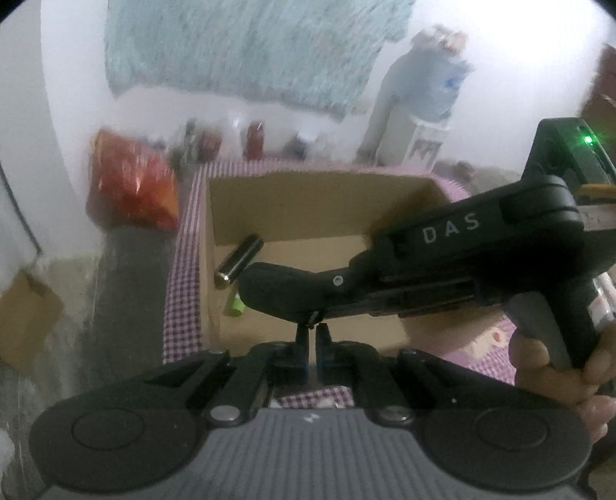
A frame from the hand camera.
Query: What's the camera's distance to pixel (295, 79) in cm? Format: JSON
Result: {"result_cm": 113.5}
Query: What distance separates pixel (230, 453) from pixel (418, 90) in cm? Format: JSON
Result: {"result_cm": 151.8}
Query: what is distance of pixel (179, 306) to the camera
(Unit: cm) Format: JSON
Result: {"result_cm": 30.3}
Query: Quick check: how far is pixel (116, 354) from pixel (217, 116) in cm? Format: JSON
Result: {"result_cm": 109.9}
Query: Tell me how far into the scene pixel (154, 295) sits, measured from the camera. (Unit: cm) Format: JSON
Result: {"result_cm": 79.2}
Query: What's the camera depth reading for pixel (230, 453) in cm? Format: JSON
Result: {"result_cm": 4.6}
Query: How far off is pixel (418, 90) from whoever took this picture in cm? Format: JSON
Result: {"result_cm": 115.7}
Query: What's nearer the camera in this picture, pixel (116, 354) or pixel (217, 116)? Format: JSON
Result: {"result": "pixel (116, 354)"}
